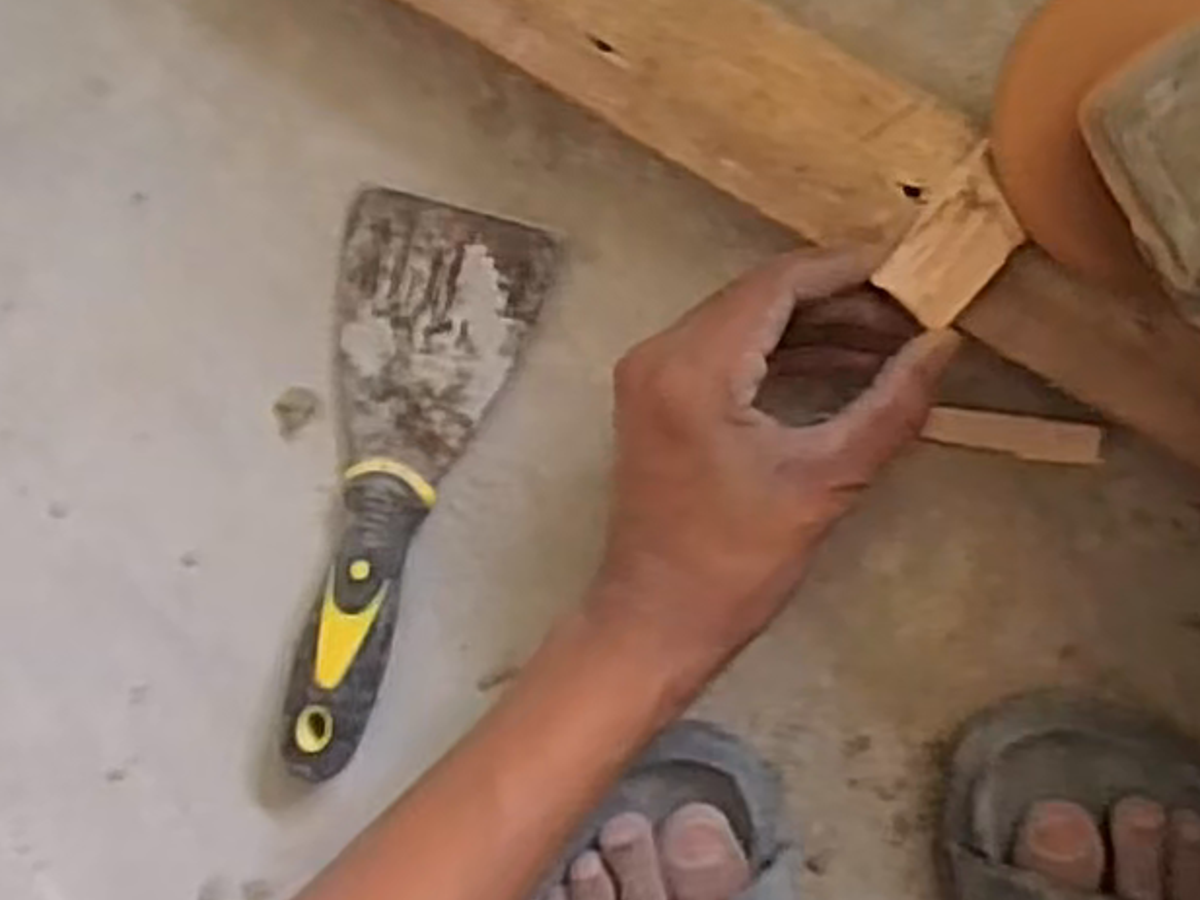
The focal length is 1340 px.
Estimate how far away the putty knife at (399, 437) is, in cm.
45.7
